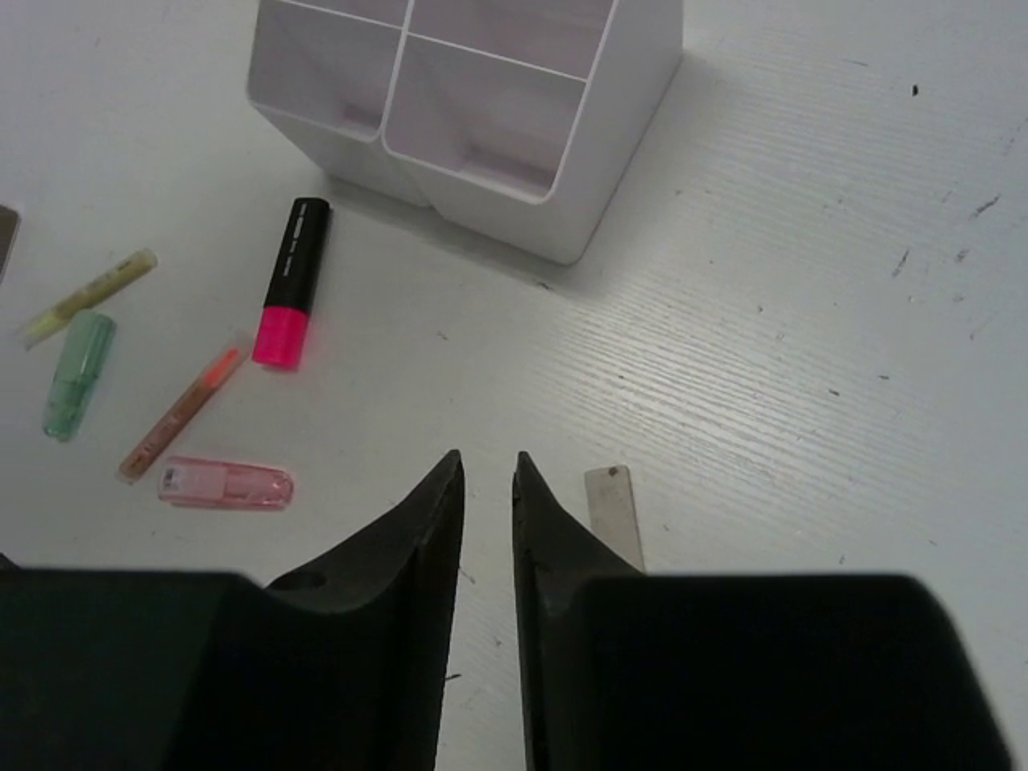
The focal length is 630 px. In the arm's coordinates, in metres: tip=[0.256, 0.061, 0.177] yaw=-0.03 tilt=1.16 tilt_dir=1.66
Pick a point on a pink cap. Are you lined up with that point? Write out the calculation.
Pink cap: pixel (283, 325)
Spot straight below the gripper: (595, 514)
Offset right in the picture ≈ -0.175 m
Offset up in the picture ≈ 0.108 m
Picture right, in the arm's axes = (cos(yaw), sin(yaw)) = (cos(-0.03), sin(-0.03)) = (1.000, -0.030)
Picture up, in the arm's axes = (-sin(yaw), cos(yaw)) = (0.030, 1.000)
Move = offset right × picture right + offset up × picture up = -0.175 × (1.000, -0.030) + 0.108 × (0.030, 1.000) = (-0.172, 0.113) m
Goal = tip + move = (0.256, 0.061) + (-0.172, 0.113) = (0.084, 0.174) m
Distance to move = √((-0.172)² + 0.113²) = 0.206 m
Lined up (within 0.02 m)? 0.206 ≥ 0.02, so no
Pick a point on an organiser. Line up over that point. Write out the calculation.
Organiser: pixel (501, 113)
Spot straight below the gripper: (595, 514)
Offset right in the picture ≈ -0.033 m
Offset up in the picture ≈ 0.190 m
Picture right, in the arm's axes = (cos(yaw), sin(yaw)) = (cos(-0.03), sin(-0.03)) = (1.000, -0.030)
Picture up, in the arm's axes = (-sin(yaw), cos(yaw)) = (0.030, 1.000)
Move = offset right × picture right + offset up × picture up = -0.033 × (1.000, -0.030) + 0.190 × (0.030, 1.000) = (-0.027, 0.191) m
Goal = tip + move = (0.256, 0.061) + (-0.027, 0.191) = (0.229, 0.252) m
Distance to move = √((-0.027)² + 0.191²) = 0.193 m
Lined up before moving (within 0.02 m)? 0.193 ≥ 0.02, so no
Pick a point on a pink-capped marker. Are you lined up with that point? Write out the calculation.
Pink-capped marker: pixel (195, 482)
Spot straight below the gripper: (595, 514)
Offset right in the picture ≈ -0.227 m
Offset up in the picture ≈ 0.019 m
Picture right, in the arm's axes = (cos(yaw), sin(yaw)) = (cos(-0.03), sin(-0.03)) = (1.000, -0.030)
Picture up, in the arm's axes = (-sin(yaw), cos(yaw)) = (0.030, 1.000)
Move = offset right × picture right + offset up × picture up = -0.227 × (1.000, -0.030) + 0.019 × (0.030, 1.000) = (-0.226, 0.026) m
Goal = tip + move = (0.256, 0.061) + (-0.226, 0.026) = (0.030, 0.087) m
Distance to move = √((-0.226)² + 0.026²) = 0.227 m
Lined up (within 0.02 m)? 0.227 ≥ 0.02, so no
